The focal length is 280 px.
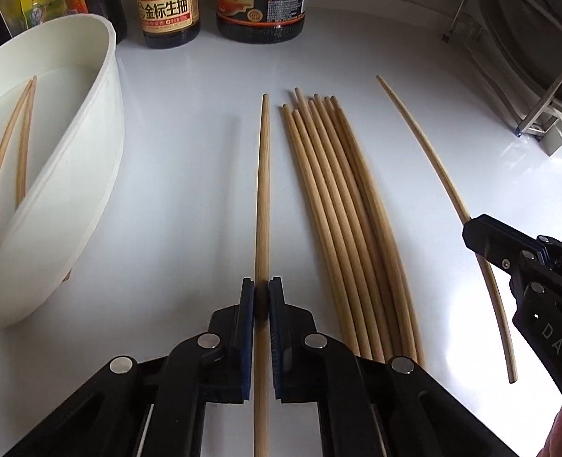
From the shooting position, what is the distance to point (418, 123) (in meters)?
0.229

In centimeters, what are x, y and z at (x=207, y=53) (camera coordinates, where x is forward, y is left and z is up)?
(23.7, 7.2, 17.7)

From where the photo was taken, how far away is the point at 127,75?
21.8 cm

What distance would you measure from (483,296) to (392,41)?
1.058 ft

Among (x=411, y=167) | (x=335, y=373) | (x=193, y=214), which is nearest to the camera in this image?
(x=335, y=373)

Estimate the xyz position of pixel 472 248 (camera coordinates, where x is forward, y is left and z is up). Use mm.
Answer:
(132, -109, -12)

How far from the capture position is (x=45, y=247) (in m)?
0.098

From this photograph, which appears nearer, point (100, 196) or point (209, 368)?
point (209, 368)

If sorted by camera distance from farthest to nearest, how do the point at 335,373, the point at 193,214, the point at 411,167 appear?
the point at 411,167
the point at 193,214
the point at 335,373

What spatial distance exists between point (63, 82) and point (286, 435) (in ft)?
1.079

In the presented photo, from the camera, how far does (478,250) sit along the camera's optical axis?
127 mm

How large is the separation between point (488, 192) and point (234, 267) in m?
0.233

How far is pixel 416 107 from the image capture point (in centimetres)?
23.8

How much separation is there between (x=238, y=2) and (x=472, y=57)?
13.17 inches

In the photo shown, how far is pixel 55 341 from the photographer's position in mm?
124

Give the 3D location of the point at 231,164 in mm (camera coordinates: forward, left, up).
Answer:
(187, 34, 44)

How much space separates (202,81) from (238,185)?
118 millimetres

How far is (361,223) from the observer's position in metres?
0.176

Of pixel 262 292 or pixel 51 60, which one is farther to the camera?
pixel 51 60

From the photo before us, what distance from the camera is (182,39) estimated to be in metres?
0.236

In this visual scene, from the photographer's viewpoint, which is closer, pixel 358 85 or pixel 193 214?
pixel 193 214

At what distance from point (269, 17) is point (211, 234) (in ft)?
0.727

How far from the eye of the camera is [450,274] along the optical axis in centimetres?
17.3
